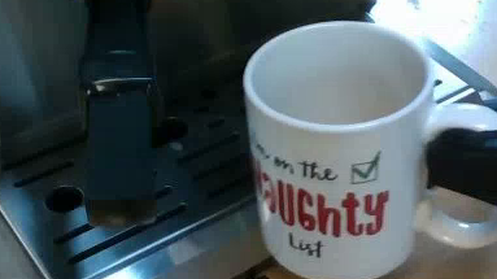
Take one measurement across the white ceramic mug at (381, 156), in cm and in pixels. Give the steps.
Actual size ≈ 11.2 cm
Edges: (365, 23), (396, 266)
Apparent size = √((396 − 365)² + (266 − 23)²) = 245 px
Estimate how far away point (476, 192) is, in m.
0.317
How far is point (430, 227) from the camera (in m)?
0.365
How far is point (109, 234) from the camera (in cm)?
38.7
